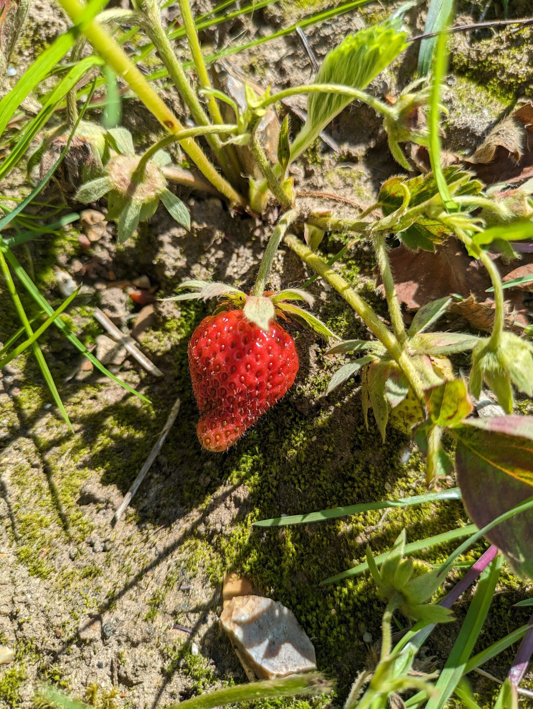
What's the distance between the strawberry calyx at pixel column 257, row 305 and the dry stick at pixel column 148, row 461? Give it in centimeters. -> Approximately 4.9 cm
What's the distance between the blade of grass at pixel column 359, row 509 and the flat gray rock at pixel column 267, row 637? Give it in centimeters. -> Approximately 3.3 cm
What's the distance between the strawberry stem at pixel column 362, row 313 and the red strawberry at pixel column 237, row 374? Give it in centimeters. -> Approximately 3.1 cm
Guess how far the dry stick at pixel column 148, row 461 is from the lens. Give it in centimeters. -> Approximately 13.8 cm
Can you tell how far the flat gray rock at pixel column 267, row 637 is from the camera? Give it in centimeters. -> Approximately 11.8 cm
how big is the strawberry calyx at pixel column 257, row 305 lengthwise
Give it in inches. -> Approximately 1.4 in
